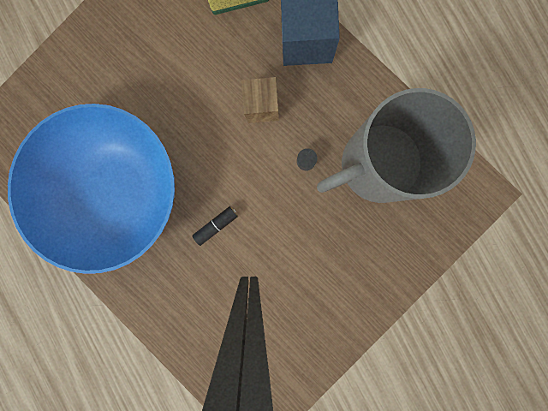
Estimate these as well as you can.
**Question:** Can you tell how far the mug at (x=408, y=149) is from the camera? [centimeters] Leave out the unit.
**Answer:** 34.9

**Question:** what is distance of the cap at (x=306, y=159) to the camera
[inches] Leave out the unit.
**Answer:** 13.3

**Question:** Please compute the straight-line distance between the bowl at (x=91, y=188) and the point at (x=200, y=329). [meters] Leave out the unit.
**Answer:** 0.190

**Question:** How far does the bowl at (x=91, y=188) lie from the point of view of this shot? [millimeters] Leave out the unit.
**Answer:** 361

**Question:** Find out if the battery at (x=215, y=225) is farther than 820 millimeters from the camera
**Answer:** No

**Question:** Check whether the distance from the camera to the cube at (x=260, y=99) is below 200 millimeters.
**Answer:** No

